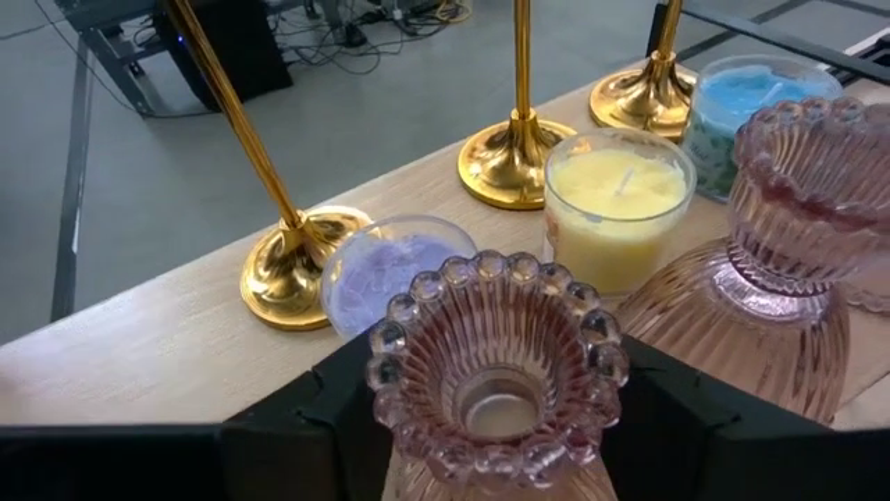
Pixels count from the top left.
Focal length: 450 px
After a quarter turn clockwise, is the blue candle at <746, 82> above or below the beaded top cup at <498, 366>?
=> below
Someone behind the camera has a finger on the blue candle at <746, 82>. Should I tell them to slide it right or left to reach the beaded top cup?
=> left
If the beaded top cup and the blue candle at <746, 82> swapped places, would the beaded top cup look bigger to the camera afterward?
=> no
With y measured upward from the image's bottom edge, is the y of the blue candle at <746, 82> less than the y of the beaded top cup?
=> no
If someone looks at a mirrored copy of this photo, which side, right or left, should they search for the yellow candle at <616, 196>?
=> left
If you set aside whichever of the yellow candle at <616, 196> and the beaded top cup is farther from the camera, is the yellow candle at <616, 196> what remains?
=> no
